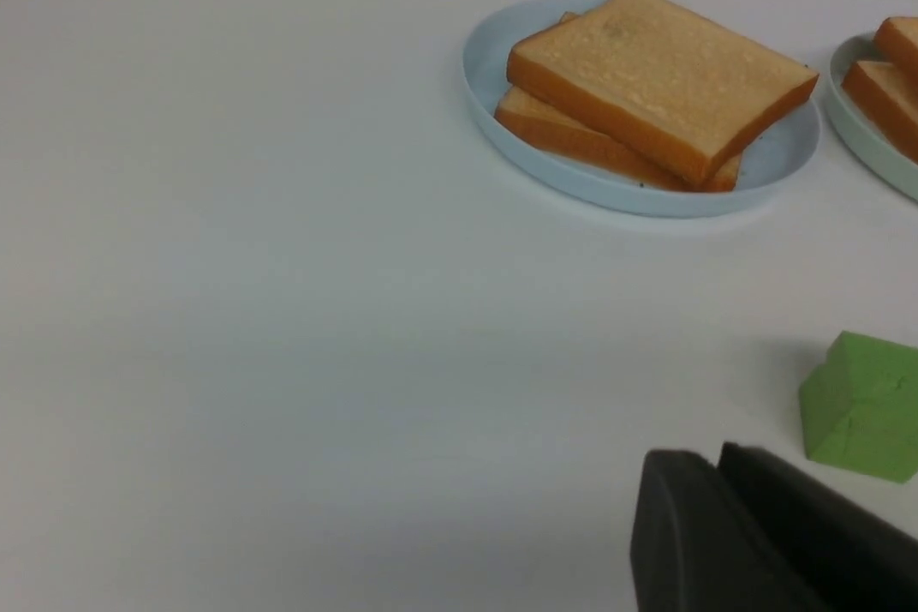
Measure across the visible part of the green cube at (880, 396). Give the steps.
True size ≈ 4.6 cm
Opposite edges: (861, 473), (894, 342)
Apparent size = sqrt((894 - 861)^2 + (473 - 342)^2) = 135 px
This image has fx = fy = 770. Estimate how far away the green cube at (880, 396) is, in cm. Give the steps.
Distance = focal length * true size / apparent size = 770 * 4.6 / 135 = 26.2 cm
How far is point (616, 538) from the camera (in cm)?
24.2
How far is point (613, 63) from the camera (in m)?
0.377
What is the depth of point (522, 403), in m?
0.275
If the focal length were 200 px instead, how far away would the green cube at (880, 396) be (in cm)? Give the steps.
Distance = focal length * true size / apparent size = 200 * 4.6 / 135 = 6.8 cm
